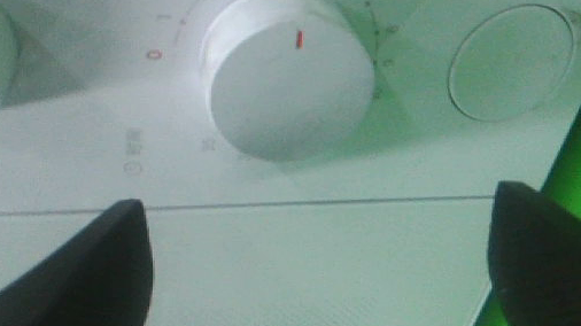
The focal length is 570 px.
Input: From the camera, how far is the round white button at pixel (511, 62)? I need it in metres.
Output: 0.149 metres
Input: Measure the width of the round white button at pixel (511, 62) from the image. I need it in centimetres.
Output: 3.4 centimetres
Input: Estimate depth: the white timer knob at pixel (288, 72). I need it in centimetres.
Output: 11.9 centimetres
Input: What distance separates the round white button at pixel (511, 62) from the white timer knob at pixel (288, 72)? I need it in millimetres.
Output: 64 millimetres
